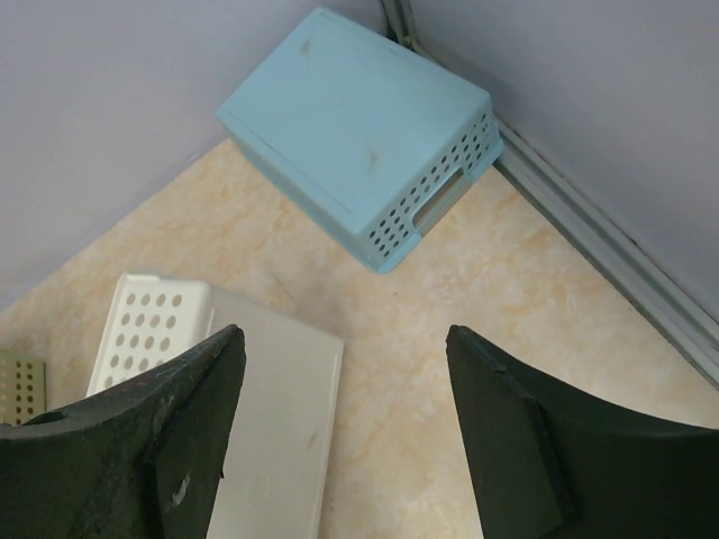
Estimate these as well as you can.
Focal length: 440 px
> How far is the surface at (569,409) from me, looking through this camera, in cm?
7.8
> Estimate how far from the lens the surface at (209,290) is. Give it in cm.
27.1
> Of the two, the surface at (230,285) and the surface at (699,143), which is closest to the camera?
surface at (699,143)
